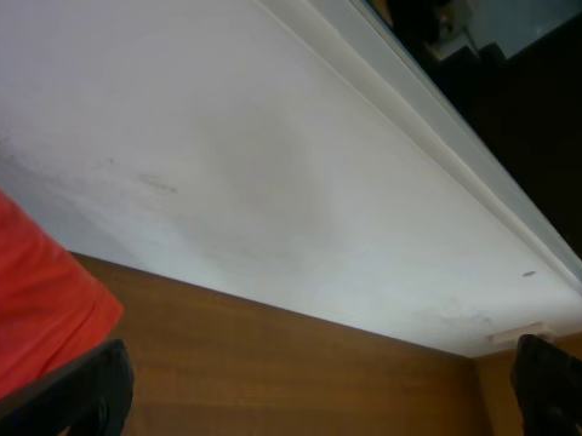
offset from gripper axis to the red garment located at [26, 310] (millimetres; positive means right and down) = (-201, 99)
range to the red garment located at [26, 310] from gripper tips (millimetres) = 263
